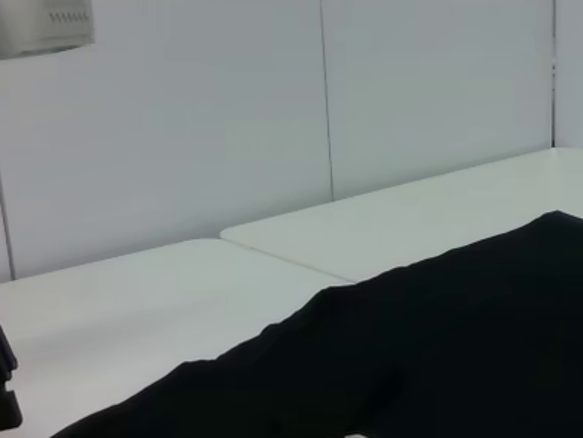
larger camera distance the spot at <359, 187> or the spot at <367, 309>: The spot at <359, 187>.
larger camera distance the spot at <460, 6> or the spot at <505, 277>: The spot at <460, 6>.
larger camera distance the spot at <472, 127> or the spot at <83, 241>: The spot at <472, 127>.
